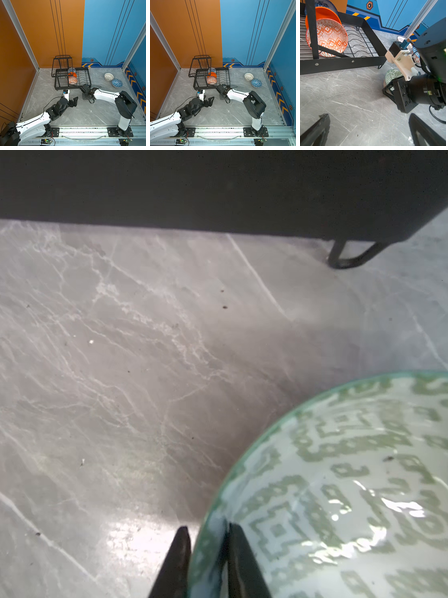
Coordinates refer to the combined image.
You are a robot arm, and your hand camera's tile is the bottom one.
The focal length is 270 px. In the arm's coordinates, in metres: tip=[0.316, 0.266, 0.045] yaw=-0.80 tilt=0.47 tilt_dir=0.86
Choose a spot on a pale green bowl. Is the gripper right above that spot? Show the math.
Pale green bowl: pixel (417, 505)
Where the gripper would land: (205, 539)
Gap right in the picture ≈ 0.083 m
Gap up in the picture ≈ 0.005 m
Picture right, in the arm's axes = (cos(yaw), sin(yaw)) = (cos(-0.80), sin(-0.80)) = (0.697, -0.717)
Picture up, in the arm's axes = (-sin(yaw), cos(yaw)) = (0.717, 0.697)
Move = gap right · picture right + gap up · picture up = 0.083 · (0.697, -0.717) + 0.005 · (0.717, 0.697) = (0.061, -0.056) m
Goal = tip + move = (0.316, 0.266) + (0.061, -0.056) = (0.377, 0.210) m
Distance to move = √(0.061² + (-0.056)²) = 0.083 m
Lined up (within 0.02 m)? 0.083 ≥ 0.02, so no
